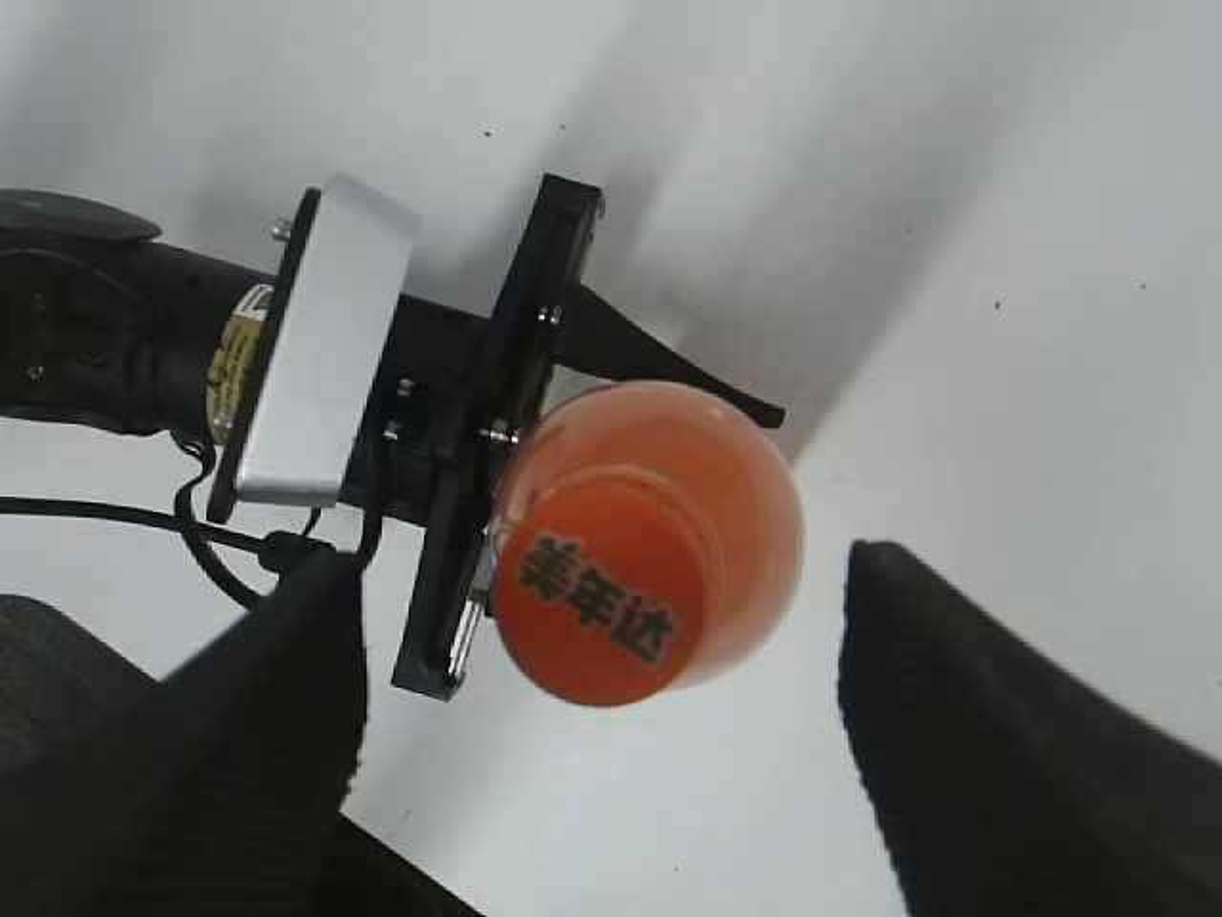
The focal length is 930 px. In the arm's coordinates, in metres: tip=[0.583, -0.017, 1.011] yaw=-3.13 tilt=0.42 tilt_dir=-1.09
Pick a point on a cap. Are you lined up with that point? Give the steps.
Cap: pixel (602, 595)
Going straight down, the gripper lands at: (606, 620)
Offset right in the image: about -0.001 m
Offset up in the image: about 0.004 m
Image right, in the arm's axes = (cos(yaw), sin(yaw)) = (cos(-3.13), sin(-3.13)) = (-1.000, -0.012)
Image up, in the arm's axes = (-sin(yaw), cos(yaw)) = (0.012, -1.000)
Move = offset right * image right + offset up * image up = -0.001 * (-1.000, -0.012) + 0.004 * (0.012, -1.000) = (0.001, -0.004) m
Target = tip + move = (0.583, -0.017) + (0.001, -0.004) = (0.584, -0.021) m
Length of the move = sqrt(0.001^2 + (-0.004)^2) = 0.004 m
Lined up (within 0.02 m)? 0.004 < 0.02, so yes
